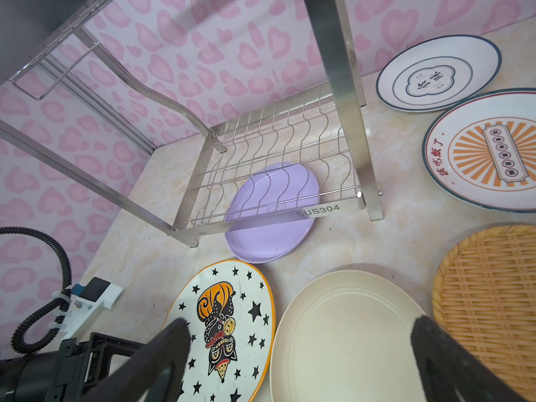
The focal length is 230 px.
Does the wicker plate at pixel (527, 295) appear on the left or right relative to the tool tip? Reply in plain English. Relative to the end effector, the wicker plate at pixel (527, 295) falls on the right.
Operator question: is the lilac plate at pixel (259, 245) on the right of the gripper? No
Forward distance along the approach axis, fingertips to the wicker plate at pixel (527, 295)? Measure in centimeters. A rough figure will do. Reply in plain English. Along the gripper's pointing direction, the wicker plate at pixel (527, 295) lies ahead of the fingertips by 10 cm.
How much reach is still needed along the approach axis to get level with the lilac plate at pixel (259, 245)? Measure in centimeters. A rough figure will do. Reply in plain English. Only counting the approach direction, the lilac plate at pixel (259, 245) is forward of the fingertip plane by 27 cm.
